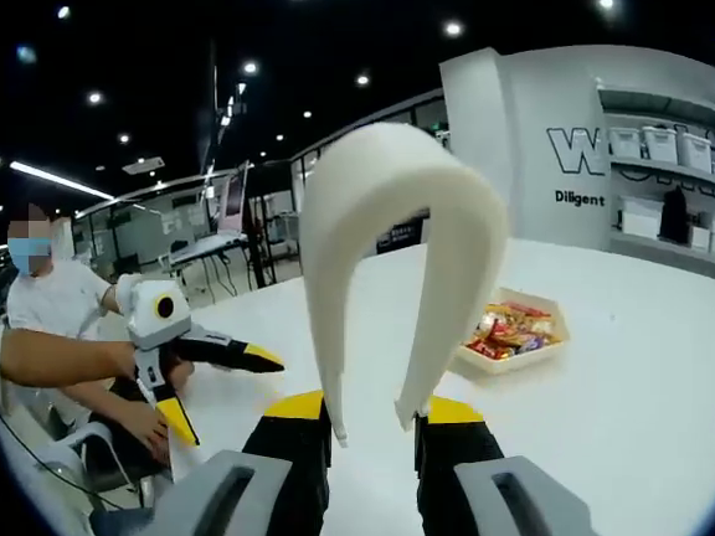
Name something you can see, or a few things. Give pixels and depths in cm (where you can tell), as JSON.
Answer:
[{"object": "tray", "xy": [515, 334], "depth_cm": 27.3}, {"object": "seated person", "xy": [56, 326]}]

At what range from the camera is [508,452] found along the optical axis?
0.151 m

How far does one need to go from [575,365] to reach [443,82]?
306.5 cm

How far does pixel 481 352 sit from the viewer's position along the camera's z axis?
262 mm

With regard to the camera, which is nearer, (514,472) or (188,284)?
(514,472)

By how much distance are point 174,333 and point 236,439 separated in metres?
0.136

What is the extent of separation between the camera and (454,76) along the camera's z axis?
2.143 metres

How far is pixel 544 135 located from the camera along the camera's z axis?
1835 millimetres

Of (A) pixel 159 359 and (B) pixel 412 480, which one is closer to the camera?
(B) pixel 412 480

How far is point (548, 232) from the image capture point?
2.079 meters

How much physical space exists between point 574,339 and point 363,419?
312mm

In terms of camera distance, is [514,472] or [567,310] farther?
[567,310]

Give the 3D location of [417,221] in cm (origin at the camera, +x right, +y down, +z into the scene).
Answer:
(57.2, -44.7, 244.0)

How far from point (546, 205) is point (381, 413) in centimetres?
266.8

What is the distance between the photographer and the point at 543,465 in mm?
124

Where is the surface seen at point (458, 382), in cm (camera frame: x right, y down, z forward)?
(11.1, 12.6, 25.5)

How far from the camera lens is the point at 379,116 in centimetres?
389.2

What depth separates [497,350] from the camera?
0.861 ft
